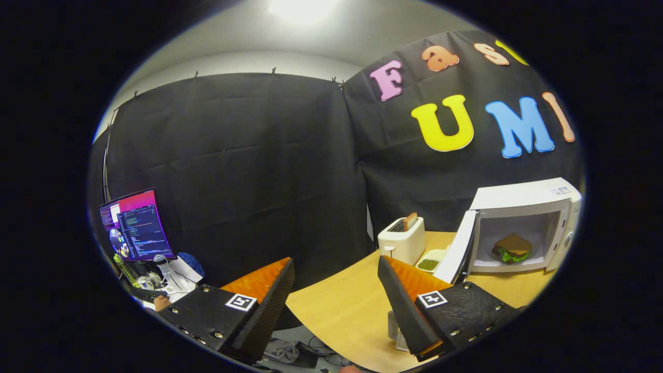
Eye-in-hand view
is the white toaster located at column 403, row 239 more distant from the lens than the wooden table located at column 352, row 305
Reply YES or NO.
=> YES.
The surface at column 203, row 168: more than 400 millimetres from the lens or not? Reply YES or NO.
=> YES.
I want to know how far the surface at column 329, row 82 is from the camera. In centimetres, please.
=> Its depth is about 103.1 centimetres.
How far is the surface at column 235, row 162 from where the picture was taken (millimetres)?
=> About 709 millimetres from the camera.
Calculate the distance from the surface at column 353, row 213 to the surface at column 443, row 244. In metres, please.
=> Around 0.576 metres.
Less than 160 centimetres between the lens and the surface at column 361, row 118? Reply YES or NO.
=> YES.
